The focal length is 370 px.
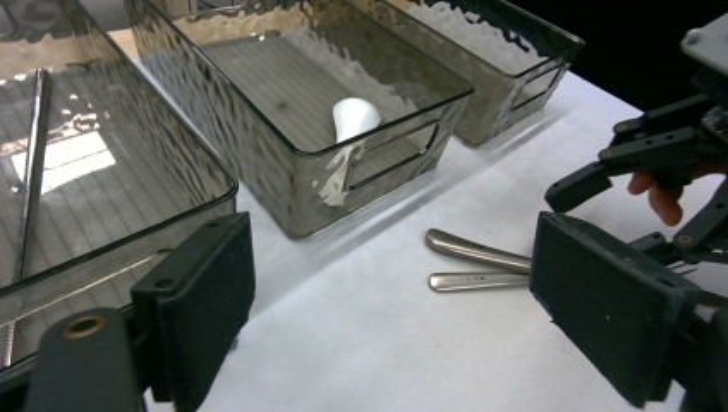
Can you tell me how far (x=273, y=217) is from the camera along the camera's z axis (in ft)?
0.813

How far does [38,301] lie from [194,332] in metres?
0.104

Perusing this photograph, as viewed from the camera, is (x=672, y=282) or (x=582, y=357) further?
(x=582, y=357)

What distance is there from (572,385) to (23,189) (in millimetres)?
349

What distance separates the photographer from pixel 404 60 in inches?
11.97

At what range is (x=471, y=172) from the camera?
0.326 metres

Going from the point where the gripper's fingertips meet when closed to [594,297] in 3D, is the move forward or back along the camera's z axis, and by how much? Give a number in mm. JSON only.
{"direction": "back", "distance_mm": 38}

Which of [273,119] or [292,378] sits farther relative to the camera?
[273,119]

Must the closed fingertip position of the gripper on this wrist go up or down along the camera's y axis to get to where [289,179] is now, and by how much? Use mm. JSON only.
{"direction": "up", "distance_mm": 22}

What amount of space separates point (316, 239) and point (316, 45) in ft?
0.749

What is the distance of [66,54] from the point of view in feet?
0.993

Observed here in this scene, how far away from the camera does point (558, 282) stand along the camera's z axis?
86 mm

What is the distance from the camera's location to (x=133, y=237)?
0.139m

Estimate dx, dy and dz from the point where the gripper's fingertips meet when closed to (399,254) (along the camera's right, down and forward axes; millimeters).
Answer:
(14, 25, 139)

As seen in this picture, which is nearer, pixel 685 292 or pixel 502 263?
pixel 685 292

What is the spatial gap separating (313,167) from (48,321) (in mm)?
150

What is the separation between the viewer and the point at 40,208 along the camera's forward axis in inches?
8.67

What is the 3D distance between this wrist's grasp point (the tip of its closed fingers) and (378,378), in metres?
0.118

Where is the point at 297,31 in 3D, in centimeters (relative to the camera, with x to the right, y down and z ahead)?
(-7.0, -18.5, 39.2)

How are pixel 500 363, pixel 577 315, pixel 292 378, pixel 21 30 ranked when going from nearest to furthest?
pixel 577 315 → pixel 292 378 → pixel 500 363 → pixel 21 30

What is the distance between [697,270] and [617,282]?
31.9cm

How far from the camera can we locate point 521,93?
33.1cm

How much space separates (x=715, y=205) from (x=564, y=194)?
0.080m

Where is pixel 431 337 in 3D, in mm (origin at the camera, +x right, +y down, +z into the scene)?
(40, 77, 218)

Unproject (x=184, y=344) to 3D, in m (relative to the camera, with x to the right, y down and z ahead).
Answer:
(-0.031, 0.024, 0.064)

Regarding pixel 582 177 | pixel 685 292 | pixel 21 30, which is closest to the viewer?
pixel 685 292

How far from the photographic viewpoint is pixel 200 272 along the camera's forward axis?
69mm
